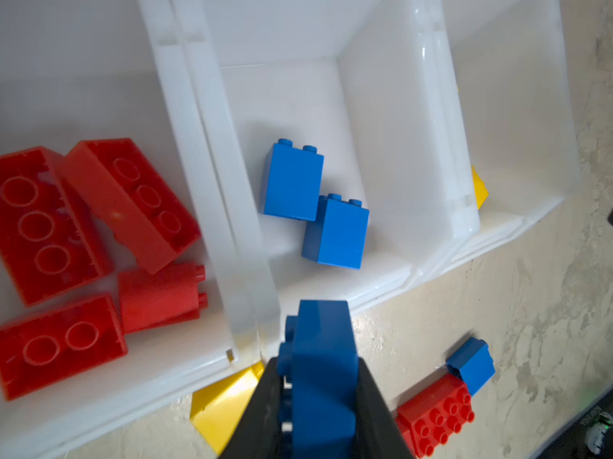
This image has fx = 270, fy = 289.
Measured in 3D, the distance from the blue lego near (x=323, y=341) to the surface at (x=602, y=350) is 467 mm.
Measured from the camera, the closer of the surface at (x=473, y=315) and the blue lego near (x=323, y=341) is the blue lego near (x=323, y=341).
In this image, the depth of the surface at (x=89, y=436) is roughly 131 mm.
From the lens, the surface at (x=355, y=392) is about 74 mm away.
The surface at (x=545, y=60) has a depth from the camera of 176 mm.
